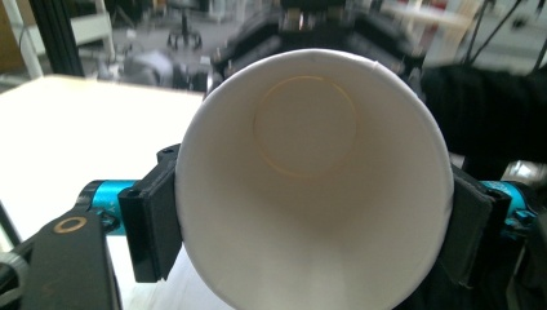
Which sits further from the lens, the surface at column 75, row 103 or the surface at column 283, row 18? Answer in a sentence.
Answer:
It would be the surface at column 75, row 103.
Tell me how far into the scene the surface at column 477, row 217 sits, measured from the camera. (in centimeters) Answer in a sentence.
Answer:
It's roughly 5.8 centimeters from the lens.
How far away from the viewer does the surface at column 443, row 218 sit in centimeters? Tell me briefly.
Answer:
Around 6.5 centimeters.
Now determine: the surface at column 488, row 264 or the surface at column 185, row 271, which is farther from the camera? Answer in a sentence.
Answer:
The surface at column 185, row 271 is the farther one.
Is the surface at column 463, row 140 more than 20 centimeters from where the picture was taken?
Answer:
Yes
